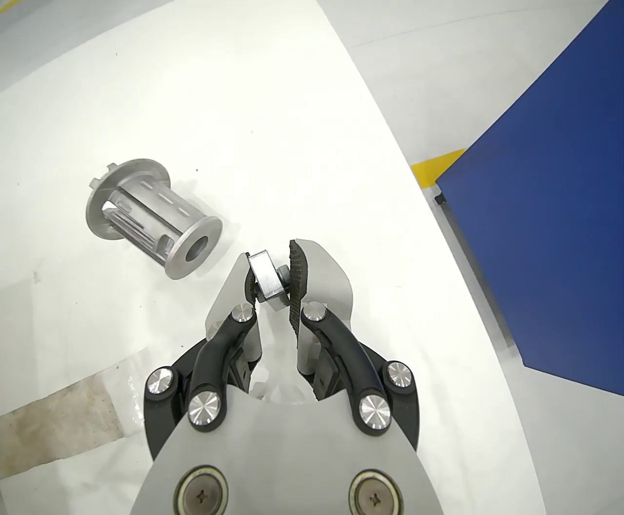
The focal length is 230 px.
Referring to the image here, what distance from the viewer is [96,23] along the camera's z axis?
3.759 ft

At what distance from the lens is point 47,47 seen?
1.158m
